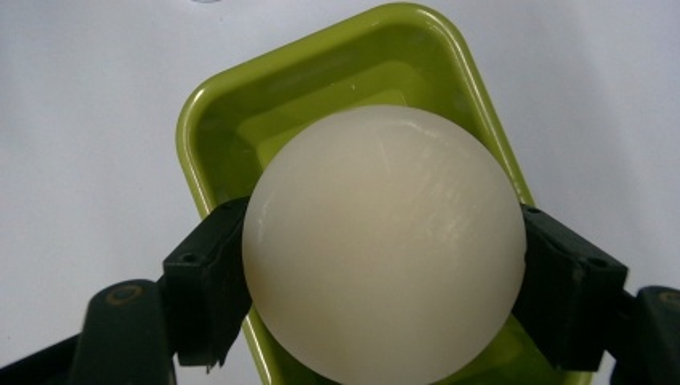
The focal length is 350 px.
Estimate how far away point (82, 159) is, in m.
0.148
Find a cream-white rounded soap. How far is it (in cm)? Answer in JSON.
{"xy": [385, 244], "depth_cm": 6.8}
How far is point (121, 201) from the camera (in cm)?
14.6
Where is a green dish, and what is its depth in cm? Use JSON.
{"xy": [390, 58], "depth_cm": 11.7}
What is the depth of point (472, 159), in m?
0.072
